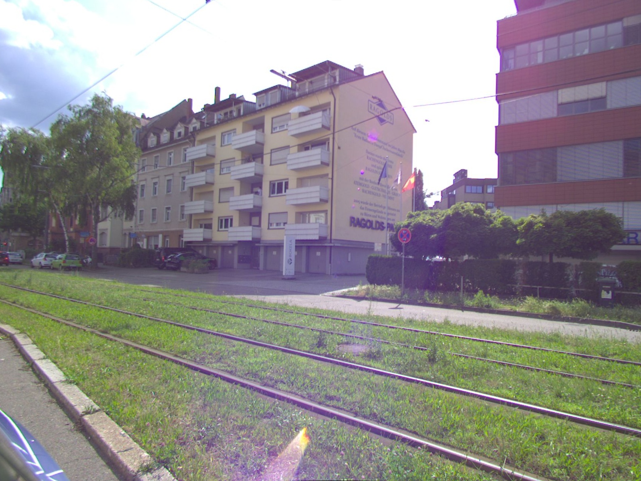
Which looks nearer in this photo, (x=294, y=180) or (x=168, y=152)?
(x=294, y=180)

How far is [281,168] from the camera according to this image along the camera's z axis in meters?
35.0

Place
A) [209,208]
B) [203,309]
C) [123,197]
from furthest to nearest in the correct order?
[209,208]
[123,197]
[203,309]

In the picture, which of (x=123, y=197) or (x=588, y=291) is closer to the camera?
(x=588, y=291)

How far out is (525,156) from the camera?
30234mm

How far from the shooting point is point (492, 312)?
43.0 ft

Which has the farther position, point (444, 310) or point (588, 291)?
point (588, 291)

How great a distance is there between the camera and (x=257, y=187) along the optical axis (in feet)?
128

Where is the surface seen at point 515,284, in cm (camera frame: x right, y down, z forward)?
(824, 180, 1647)

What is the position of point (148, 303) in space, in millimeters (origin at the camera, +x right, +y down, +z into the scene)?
(-4872, 1742, 11606)

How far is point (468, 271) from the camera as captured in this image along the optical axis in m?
17.7

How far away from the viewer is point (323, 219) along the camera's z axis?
32576mm

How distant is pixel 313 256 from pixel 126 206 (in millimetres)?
19305

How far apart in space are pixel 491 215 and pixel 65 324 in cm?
1685

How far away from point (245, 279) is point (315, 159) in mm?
10421

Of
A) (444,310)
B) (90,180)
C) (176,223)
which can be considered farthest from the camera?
(176,223)

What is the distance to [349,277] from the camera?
31449 millimetres

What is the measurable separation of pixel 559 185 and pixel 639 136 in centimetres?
560

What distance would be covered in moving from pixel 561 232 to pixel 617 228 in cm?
201

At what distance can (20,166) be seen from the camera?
3792 centimetres

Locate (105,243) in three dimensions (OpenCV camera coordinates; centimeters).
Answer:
(-2836, 33, 5443)

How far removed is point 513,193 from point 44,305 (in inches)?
1184

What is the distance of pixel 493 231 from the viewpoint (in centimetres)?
1735
